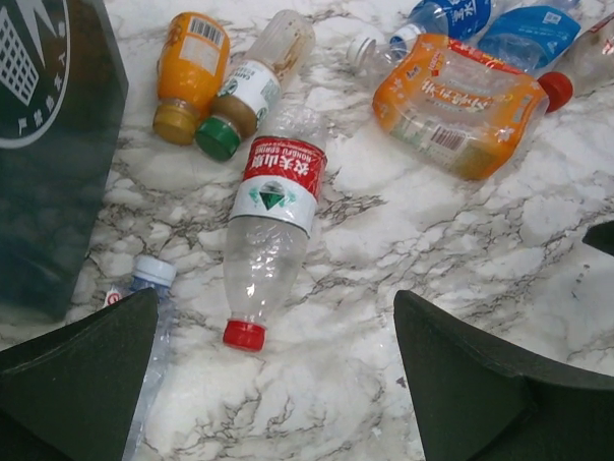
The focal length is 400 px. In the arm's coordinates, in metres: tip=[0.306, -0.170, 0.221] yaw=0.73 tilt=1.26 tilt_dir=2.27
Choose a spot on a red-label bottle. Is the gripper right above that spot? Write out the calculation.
Red-label bottle: pixel (269, 204)
Spot straight below the gripper: (263, 361)
Offset right in the picture ≈ 0.001 m
Offset up in the picture ≈ 0.118 m
Picture right, in the arm's axes = (cos(yaw), sin(yaw)) = (cos(0.73), sin(0.73)) = (0.745, 0.667)
Picture up, in the arm's axes = (-sin(yaw), cos(yaw)) = (-0.667, 0.745)
Move = offset right × picture right + offset up × picture up = 0.001 × (0.745, 0.667) + 0.118 × (-0.667, 0.745) = (-0.078, 0.089) m
Target = tip + move = (0.306, -0.170) + (-0.078, 0.089) = (0.228, -0.081) m
Length of the move = √((-0.078)² + 0.089²) = 0.118 m
Lined up (within 0.02 m)? 0.118 ≥ 0.02, so no
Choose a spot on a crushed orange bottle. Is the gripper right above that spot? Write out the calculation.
Crushed orange bottle: pixel (463, 102)
Spot straight below the gripper: (263, 361)
Offset right in the picture ≈ 0.186 m
Offset up in the picture ≈ 0.240 m
Picture right, in the arm's axes = (cos(yaw), sin(yaw)) = (cos(0.73), sin(0.73)) = (0.745, 0.667)
Picture up, in the arm's axes = (-sin(yaw), cos(yaw)) = (-0.667, 0.745)
Move = offset right × picture right + offset up × picture up = 0.186 × (0.745, 0.667) + 0.240 × (-0.667, 0.745) = (-0.022, 0.303) m
Target = tip + move = (0.306, -0.170) + (-0.022, 0.303) = (0.284, 0.133) m
Length of the move = √((-0.022)² + 0.303²) = 0.304 m
Lined up (within 0.02 m)? 0.304 ≥ 0.02, so no
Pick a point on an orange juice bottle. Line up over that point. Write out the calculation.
Orange juice bottle: pixel (193, 71)
Spot straight below the gripper: (263, 361)
Offset right in the picture ≈ -0.073 m
Offset up in the picture ≈ 0.250 m
Picture right, in the arm's axes = (cos(yaw), sin(yaw)) = (cos(0.73), sin(0.73)) = (0.745, 0.667)
Picture up, in the arm's axes = (-sin(yaw), cos(yaw)) = (-0.667, 0.745)
Move = offset right × picture right + offset up × picture up = -0.073 × (0.745, 0.667) + 0.250 × (-0.667, 0.745) = (-0.221, 0.138) m
Target = tip + move = (0.306, -0.170) + (-0.221, 0.138) = (0.085, -0.032) m
Length of the move = √((-0.221)² + 0.138²) = 0.261 m
Lined up already (within 0.02 m)? 0.261 ≥ 0.02, so no
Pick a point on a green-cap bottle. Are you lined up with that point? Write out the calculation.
Green-cap bottle: pixel (254, 87)
Spot straight below the gripper: (263, 361)
Offset right in the picture ≈ -0.016 m
Offset up in the picture ≈ 0.240 m
Picture right, in the arm's axes = (cos(yaw), sin(yaw)) = (cos(0.73), sin(0.73)) = (0.745, 0.667)
Picture up, in the arm's axes = (-sin(yaw), cos(yaw)) = (-0.667, 0.745)
Move = offset right × picture right + offset up × picture up = -0.016 × (0.745, 0.667) + 0.240 × (-0.667, 0.745) = (-0.172, 0.168) m
Target = tip + move = (0.306, -0.170) + (-0.172, 0.168) = (0.134, -0.002) m
Length of the move = √((-0.172)² + 0.168²) = 0.240 m
Lined up (within 0.02 m)? 0.240 ≥ 0.02, so no
